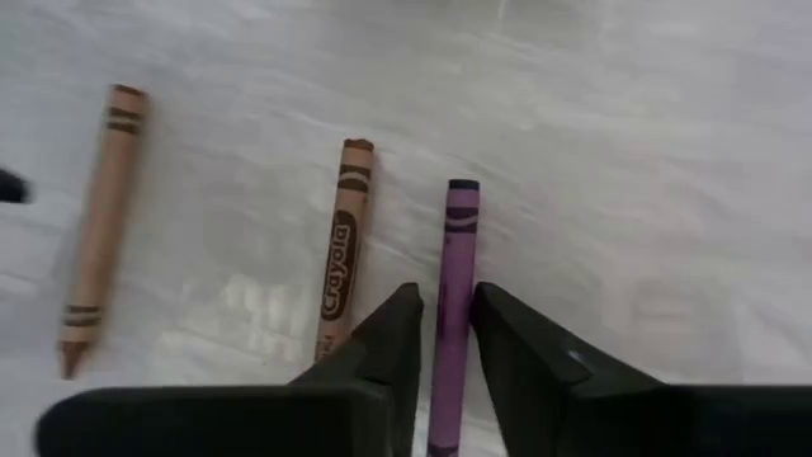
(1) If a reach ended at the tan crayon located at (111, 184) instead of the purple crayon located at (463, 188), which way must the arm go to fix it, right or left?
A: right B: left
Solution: A: right
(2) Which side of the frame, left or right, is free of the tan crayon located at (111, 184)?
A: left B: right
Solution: B: right
